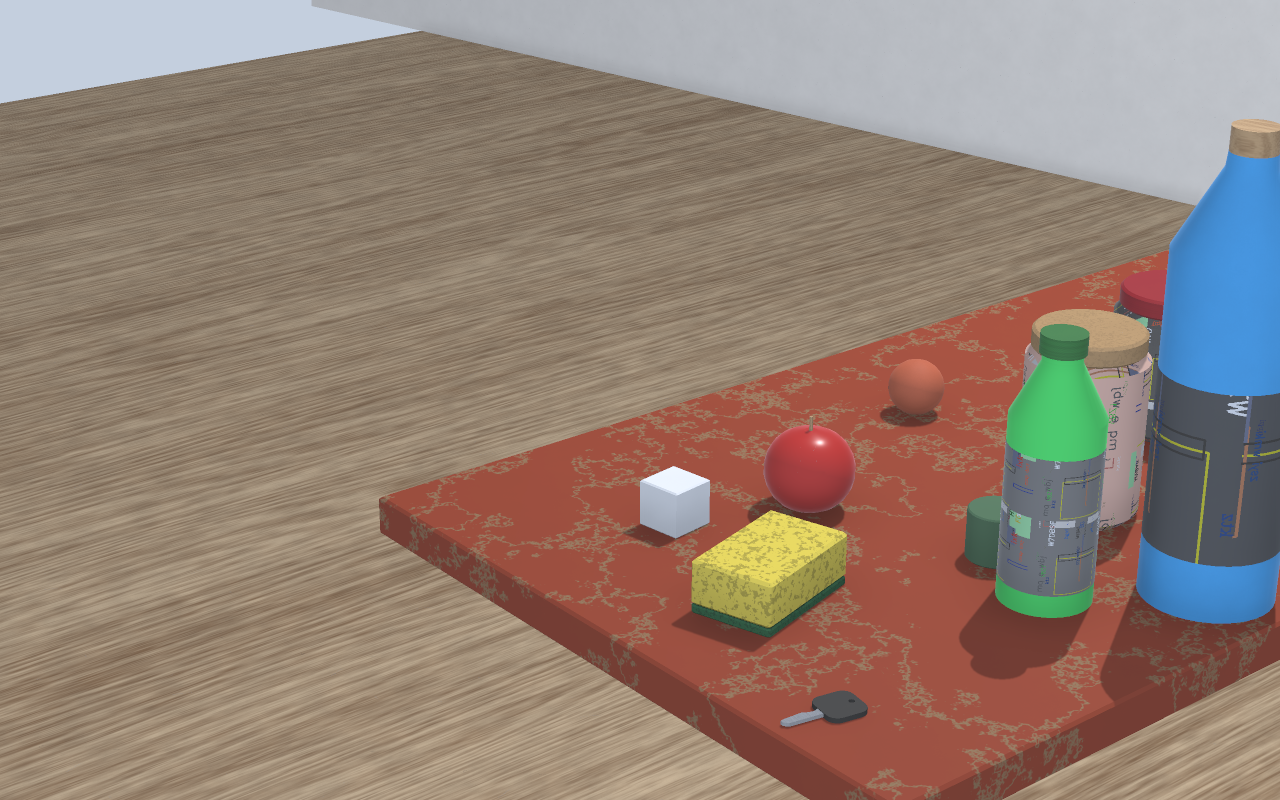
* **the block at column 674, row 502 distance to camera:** 1.51 meters
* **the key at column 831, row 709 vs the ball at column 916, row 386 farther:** the ball
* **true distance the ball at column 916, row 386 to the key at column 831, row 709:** 0.45 meters
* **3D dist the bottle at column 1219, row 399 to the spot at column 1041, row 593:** 0.17 meters
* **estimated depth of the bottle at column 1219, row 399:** 1.36 meters
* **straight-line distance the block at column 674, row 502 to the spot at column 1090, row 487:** 0.28 meters
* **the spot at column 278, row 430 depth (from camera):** 3.86 meters
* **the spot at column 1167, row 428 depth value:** 1.39 meters
